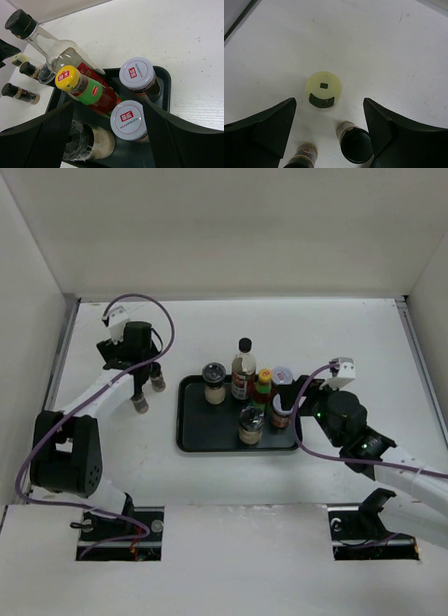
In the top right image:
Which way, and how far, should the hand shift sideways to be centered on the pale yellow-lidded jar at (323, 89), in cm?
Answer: 0.7 cm left
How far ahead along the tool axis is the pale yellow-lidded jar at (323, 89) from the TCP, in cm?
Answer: about 2.2 cm
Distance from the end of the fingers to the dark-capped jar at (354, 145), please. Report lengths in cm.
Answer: about 6.4 cm
